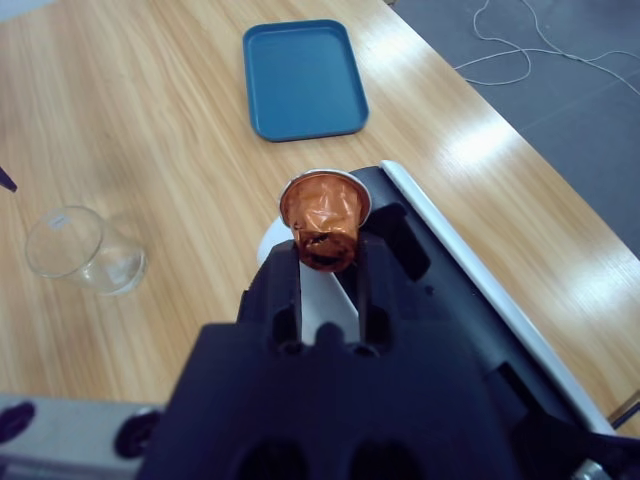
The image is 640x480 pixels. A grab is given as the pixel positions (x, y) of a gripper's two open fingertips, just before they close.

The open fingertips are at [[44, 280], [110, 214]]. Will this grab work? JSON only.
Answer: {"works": true}

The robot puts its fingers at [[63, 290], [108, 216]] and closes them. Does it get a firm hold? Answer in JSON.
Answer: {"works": true}

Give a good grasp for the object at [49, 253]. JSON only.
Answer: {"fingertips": [[54, 289], [112, 215]]}

